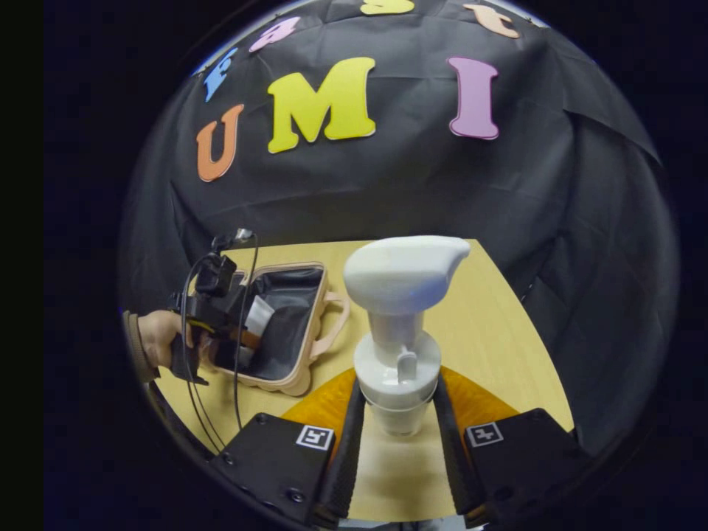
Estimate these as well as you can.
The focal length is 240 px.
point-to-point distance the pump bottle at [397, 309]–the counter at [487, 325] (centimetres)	47.5
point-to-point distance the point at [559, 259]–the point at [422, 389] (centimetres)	100.7
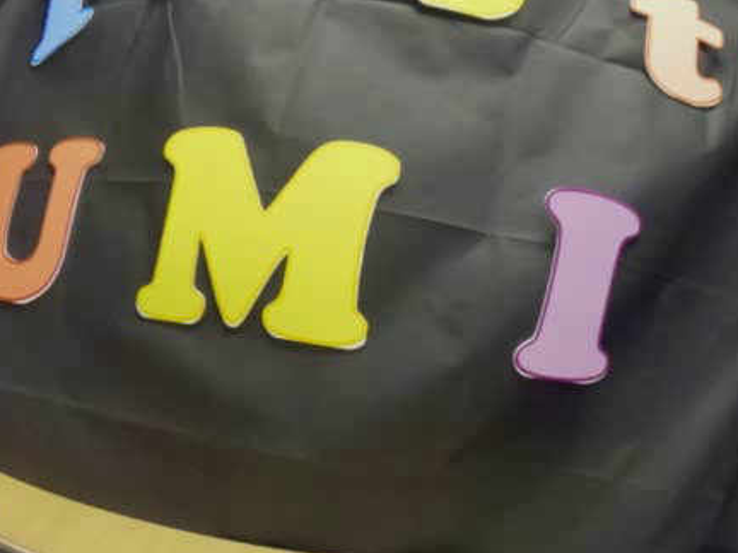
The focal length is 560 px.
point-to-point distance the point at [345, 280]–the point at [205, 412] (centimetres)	29.8
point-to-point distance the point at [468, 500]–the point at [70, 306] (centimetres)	72.7
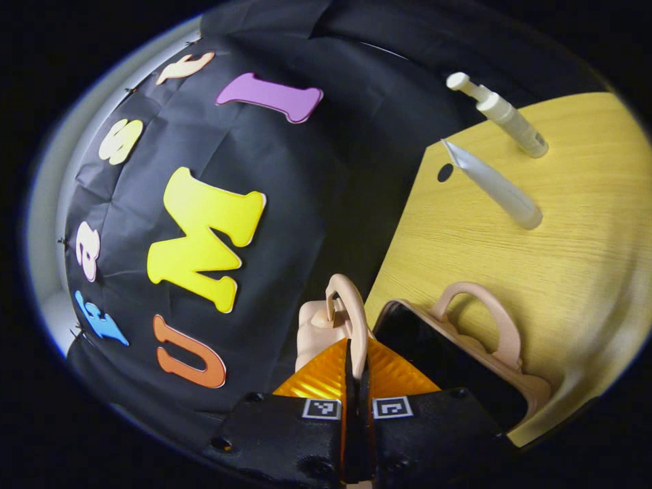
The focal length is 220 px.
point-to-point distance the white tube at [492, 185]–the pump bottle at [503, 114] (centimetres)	12.4
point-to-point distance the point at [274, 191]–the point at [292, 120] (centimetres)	20.2
